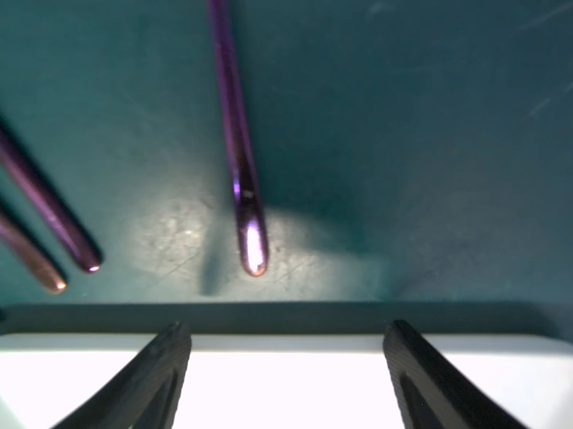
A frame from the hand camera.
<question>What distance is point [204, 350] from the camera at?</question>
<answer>Approximately 11.1 centimeters.</answer>
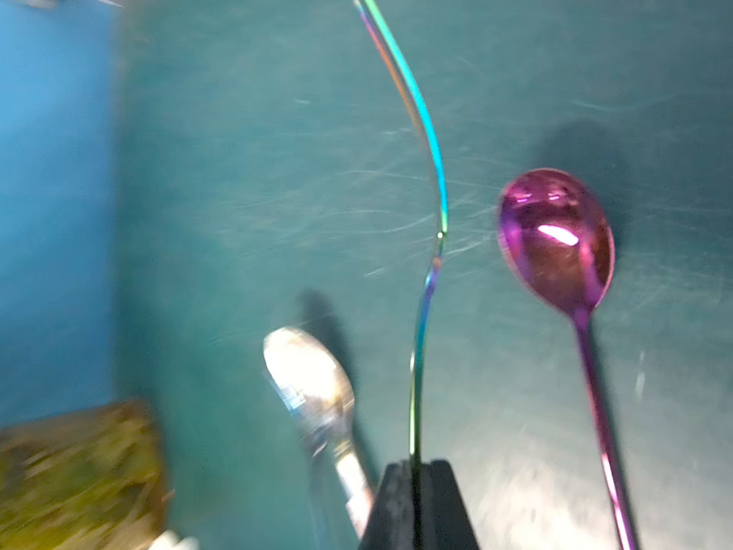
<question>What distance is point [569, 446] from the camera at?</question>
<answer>Approximately 15.5 centimeters.</answer>
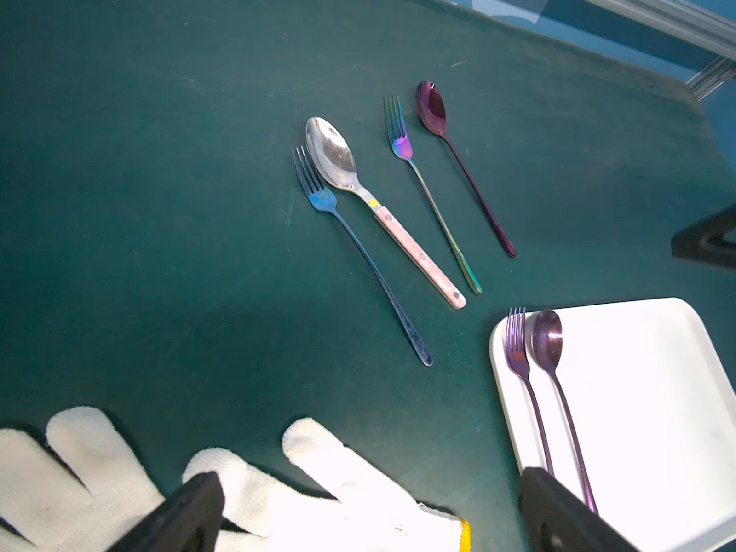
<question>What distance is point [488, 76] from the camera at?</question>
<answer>Approximately 42.8 centimeters.</answer>
